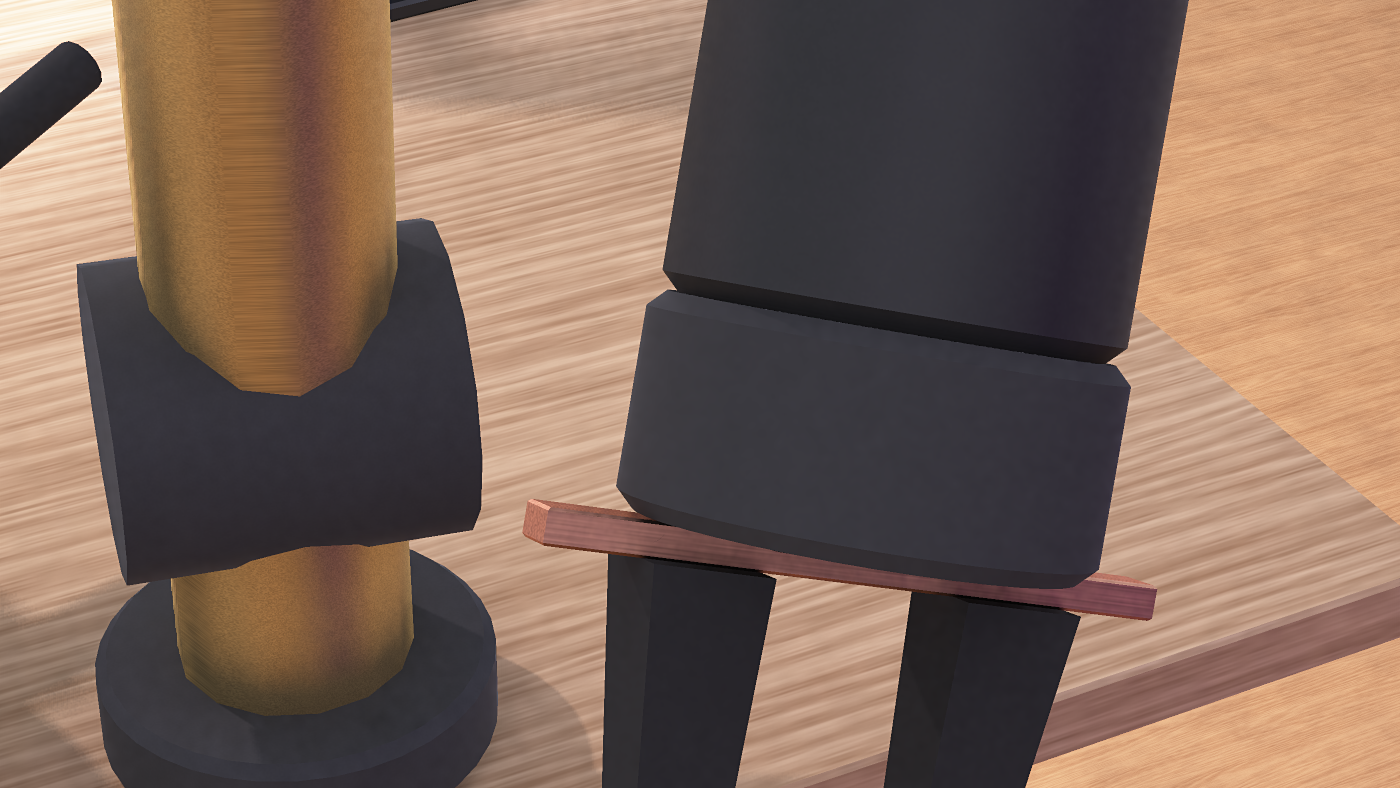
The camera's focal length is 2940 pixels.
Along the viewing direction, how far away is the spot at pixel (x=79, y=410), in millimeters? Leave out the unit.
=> 1184
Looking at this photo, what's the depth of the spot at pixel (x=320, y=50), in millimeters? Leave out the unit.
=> 830
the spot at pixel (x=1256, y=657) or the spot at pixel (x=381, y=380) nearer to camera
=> spot at pixel (x=381, y=380)
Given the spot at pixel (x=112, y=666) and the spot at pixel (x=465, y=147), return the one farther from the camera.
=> spot at pixel (x=465, y=147)
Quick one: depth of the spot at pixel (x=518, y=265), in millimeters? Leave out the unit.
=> 1283
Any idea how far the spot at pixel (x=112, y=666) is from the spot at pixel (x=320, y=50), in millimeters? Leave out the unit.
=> 264
